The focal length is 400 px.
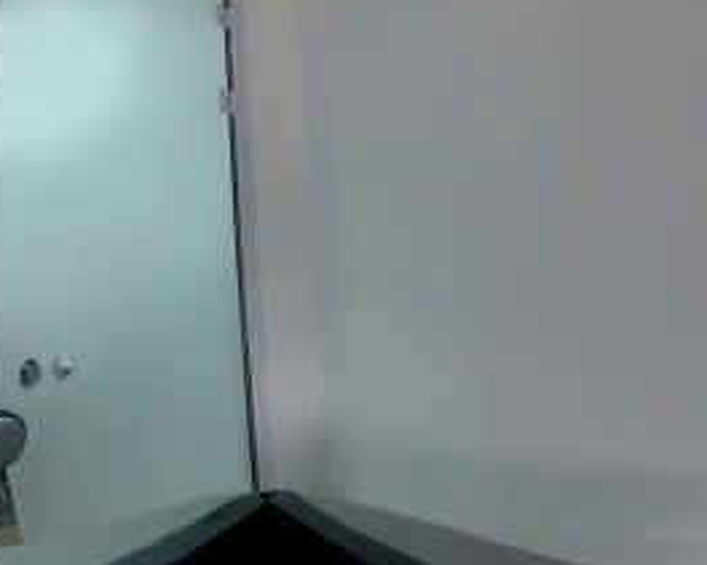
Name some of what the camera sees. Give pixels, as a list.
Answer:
- glass door (108, 191)

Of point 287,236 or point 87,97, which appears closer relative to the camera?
point 87,97

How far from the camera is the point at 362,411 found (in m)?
1.154

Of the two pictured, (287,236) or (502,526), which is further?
(287,236)

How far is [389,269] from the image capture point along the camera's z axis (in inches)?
41.33

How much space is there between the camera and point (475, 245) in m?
0.855

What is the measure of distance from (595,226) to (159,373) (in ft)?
2.822

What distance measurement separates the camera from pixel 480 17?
783 mm

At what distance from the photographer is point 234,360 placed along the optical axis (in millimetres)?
1118

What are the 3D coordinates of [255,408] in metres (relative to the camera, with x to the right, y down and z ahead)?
(-0.292, 0.387, 1.173)

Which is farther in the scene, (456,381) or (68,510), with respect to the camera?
(456,381)

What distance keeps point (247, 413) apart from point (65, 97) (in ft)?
3.199

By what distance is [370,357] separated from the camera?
44.19 inches

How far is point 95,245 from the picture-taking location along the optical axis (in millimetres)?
571

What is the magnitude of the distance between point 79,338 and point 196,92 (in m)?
0.744

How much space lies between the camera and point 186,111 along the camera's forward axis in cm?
90.4

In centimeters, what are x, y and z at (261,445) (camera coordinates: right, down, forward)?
(-27.8, 51.3, 117.9)

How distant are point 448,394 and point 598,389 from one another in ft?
1.112
